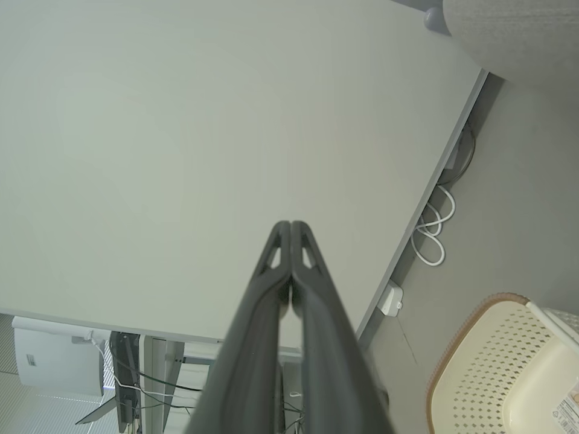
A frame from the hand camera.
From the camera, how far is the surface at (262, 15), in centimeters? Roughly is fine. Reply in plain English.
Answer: The surface at (262, 15) appears at a camera distance of 53 cm.
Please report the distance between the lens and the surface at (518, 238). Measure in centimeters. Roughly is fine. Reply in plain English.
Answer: The camera sees the surface at (518, 238) at a depth of 54 cm.
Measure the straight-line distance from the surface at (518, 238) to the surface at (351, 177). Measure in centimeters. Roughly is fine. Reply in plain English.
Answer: The actual distance between the surface at (518, 238) and the surface at (351, 177) is close to 35 cm.
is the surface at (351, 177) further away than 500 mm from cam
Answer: yes
